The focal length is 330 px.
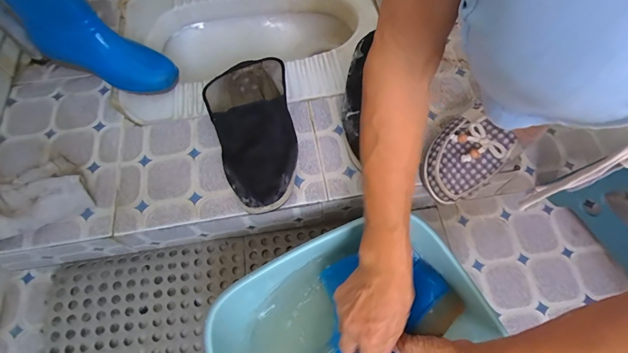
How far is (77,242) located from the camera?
0.478 metres

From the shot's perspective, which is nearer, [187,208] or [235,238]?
[187,208]

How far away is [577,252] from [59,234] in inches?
31.77

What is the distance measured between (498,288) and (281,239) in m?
0.350

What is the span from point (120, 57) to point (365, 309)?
0.527 m

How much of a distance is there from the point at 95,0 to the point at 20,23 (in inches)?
6.78

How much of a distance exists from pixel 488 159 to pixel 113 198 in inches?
21.02

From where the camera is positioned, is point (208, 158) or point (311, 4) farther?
point (311, 4)

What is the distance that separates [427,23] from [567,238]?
18.88 inches

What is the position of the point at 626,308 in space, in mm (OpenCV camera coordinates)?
(243, 103, 257)

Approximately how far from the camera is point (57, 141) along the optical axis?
0.543m

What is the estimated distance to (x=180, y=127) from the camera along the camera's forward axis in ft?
1.763

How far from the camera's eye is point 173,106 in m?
0.573

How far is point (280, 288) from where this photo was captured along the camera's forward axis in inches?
18.02

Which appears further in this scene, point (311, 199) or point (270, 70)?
point (270, 70)

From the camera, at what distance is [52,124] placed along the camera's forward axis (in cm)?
56.4

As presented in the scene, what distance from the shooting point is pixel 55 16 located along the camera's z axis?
20.48 inches

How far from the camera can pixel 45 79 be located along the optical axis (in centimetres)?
61.9

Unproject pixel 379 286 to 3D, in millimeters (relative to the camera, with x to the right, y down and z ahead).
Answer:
(70, 117, 352)

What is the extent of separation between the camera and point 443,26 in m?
0.296

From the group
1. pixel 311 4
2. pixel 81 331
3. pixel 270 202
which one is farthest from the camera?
pixel 311 4

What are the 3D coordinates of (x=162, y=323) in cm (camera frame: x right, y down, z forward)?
(-22.9, 22.2, 49.8)

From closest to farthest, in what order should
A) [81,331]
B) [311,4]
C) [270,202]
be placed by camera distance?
[270,202] < [81,331] < [311,4]
